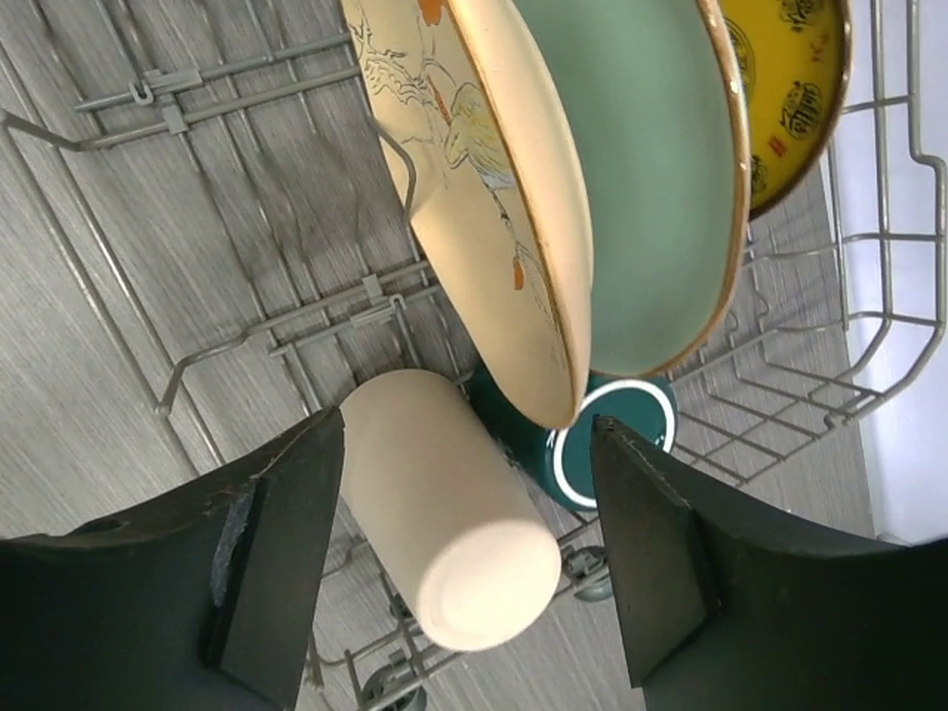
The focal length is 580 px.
Q1. Relative to the camera, where is the beige cup? Axes are x forward, y right, z up; units are mm.
A1. (218, -9, -59)

